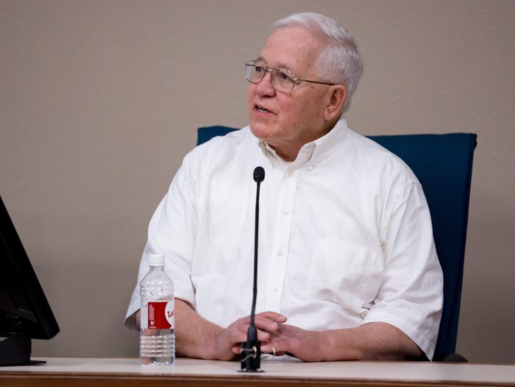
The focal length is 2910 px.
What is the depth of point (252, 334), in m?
5.25
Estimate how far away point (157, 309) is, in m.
5.38
